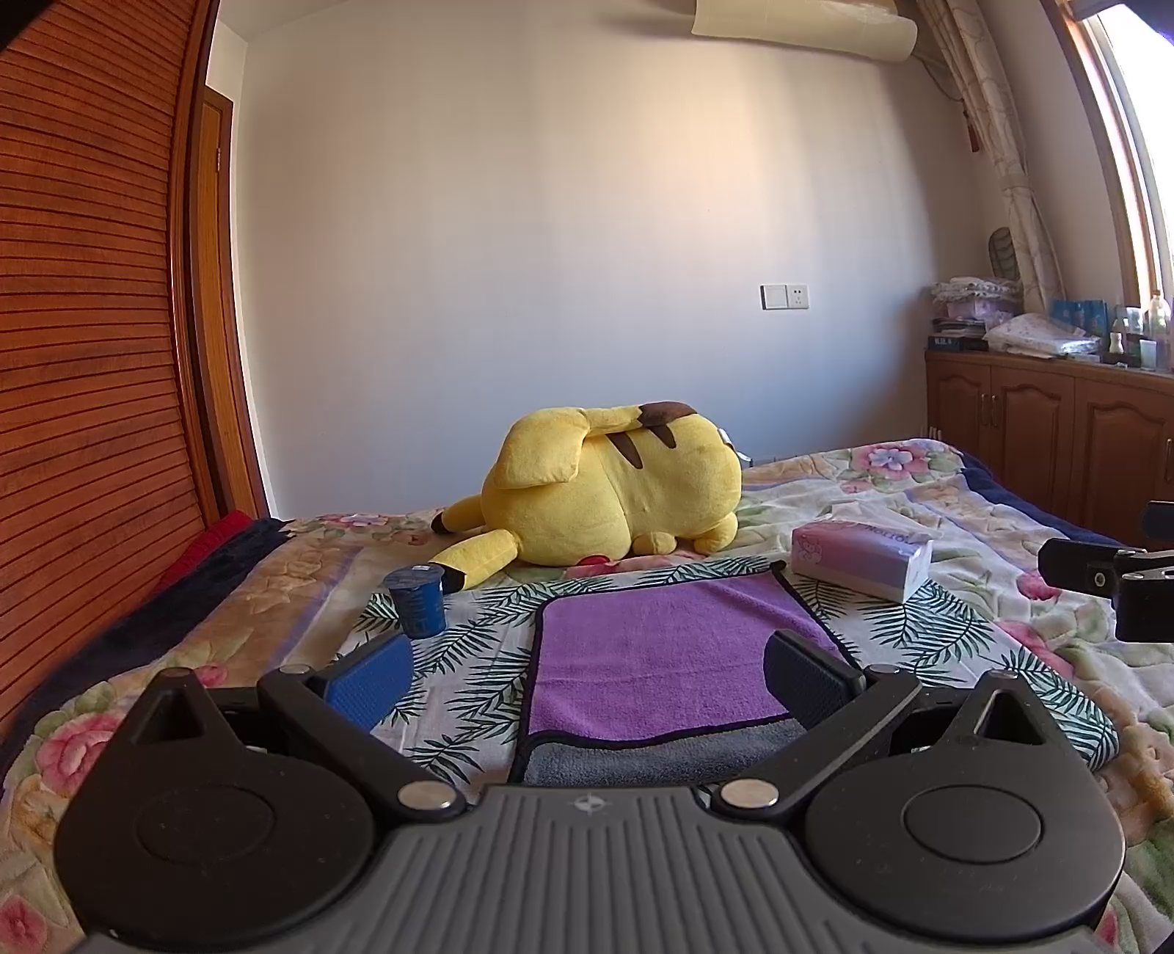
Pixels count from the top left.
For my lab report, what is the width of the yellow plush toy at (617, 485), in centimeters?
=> Just about 22.5 cm.
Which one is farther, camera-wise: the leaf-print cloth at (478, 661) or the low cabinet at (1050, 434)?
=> I think the low cabinet.
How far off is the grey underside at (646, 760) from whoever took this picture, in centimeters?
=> 34.2 cm.
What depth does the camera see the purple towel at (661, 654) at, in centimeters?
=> Maybe 48.8 cm.
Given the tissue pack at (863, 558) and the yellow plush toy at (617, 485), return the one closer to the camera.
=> The tissue pack, it seems.
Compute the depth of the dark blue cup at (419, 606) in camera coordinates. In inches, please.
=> Depth: 21.8 in.
